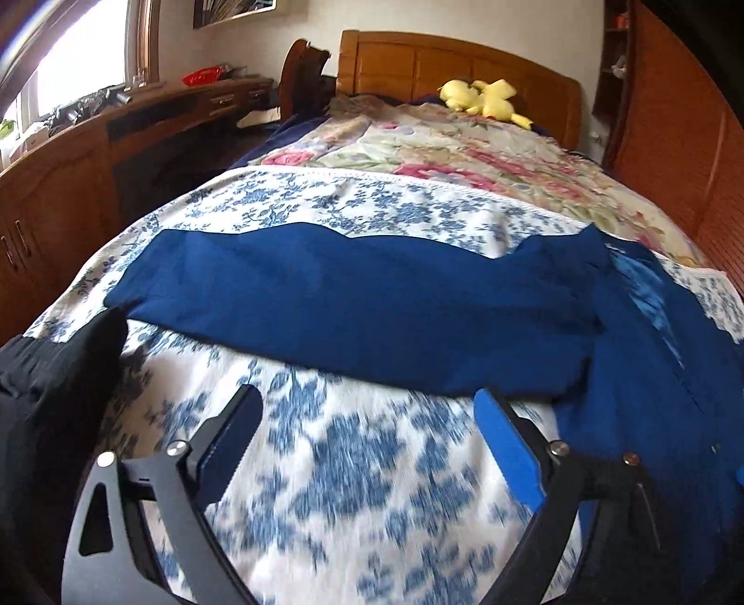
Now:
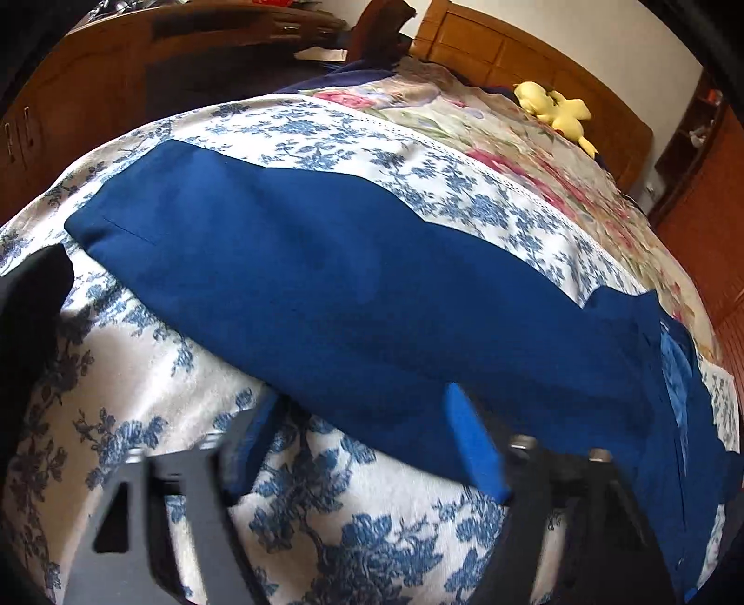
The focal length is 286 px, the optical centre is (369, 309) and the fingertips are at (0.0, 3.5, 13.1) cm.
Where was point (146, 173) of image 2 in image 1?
[157, 257]
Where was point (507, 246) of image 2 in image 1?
[429, 235]
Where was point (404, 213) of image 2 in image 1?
[332, 237]
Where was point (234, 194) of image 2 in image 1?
[222, 257]
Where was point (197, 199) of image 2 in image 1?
[198, 266]
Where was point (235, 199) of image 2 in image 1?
[224, 260]
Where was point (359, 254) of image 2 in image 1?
[309, 273]
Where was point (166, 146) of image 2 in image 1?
[163, 235]
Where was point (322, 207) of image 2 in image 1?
[282, 250]
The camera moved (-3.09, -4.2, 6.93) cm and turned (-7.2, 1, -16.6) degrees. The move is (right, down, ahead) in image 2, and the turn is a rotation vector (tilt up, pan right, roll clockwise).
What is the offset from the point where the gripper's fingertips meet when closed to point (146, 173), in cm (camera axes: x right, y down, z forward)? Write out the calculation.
In image 1: (157, 257)
Lens distortion: too large to triangulate
Depth by eye ~ 15.1 cm
Right of the camera ~ -17.1 cm
Down from the camera ~ -10.4 cm
Offset = (right, down, depth) - fingertips = (-17.1, -10.4, 15.1) - (0.0, 3.5, 13.1) = (-17.1, -13.9, 2.0) cm
Between the fingers? no
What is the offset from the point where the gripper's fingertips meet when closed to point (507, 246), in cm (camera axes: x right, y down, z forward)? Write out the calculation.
In image 1: (429, 235)
Lens distortion: too large to triangulate
Depth by eye ~ 21.3 cm
Right of the camera ~ 11.4 cm
Down from the camera ~ -5.2 cm
Offset = (right, down, depth) - fingertips = (11.4, -5.2, 21.3) - (0.0, 3.5, 13.1) = (11.4, -8.7, 8.2) cm
Between the fingers? no
